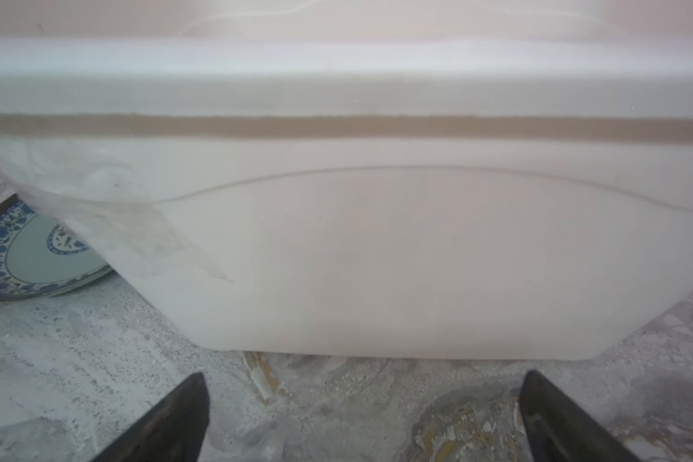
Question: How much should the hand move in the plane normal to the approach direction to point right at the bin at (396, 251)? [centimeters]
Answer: Right by 1.3 cm, up by 2.5 cm.

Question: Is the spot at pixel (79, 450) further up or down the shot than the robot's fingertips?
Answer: Down.

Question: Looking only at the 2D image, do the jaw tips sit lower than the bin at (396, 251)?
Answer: Yes.

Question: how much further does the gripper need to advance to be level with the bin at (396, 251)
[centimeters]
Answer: About 3.1 cm.

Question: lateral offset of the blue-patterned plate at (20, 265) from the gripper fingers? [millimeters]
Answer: Left by 262 mm.

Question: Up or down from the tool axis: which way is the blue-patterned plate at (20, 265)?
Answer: Down.

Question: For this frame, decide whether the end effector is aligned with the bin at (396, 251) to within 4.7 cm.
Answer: Yes.

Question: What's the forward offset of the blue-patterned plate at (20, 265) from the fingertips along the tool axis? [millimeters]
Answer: About 141 mm.

